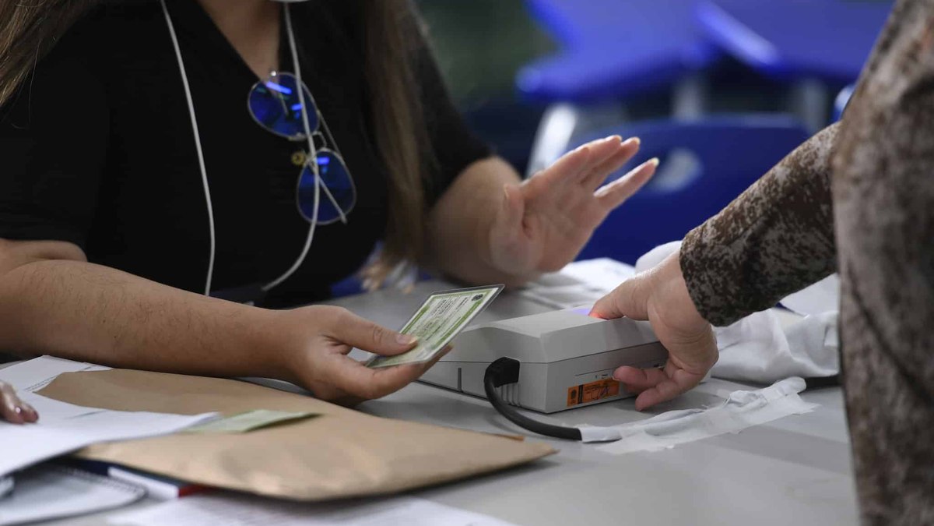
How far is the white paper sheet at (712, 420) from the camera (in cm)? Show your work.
Opposite edges: (581, 442), (802, 391)
Physical span: about 16.3 cm
Span in pixels = sqrt((802 - 581)^2 + (442 - 391)^2) = 227 px
Focal length: about 2760 px
Distance from the camera = focal length * physical span / span in pixels = 2760 * 16.3 / 227 = 198.2 cm
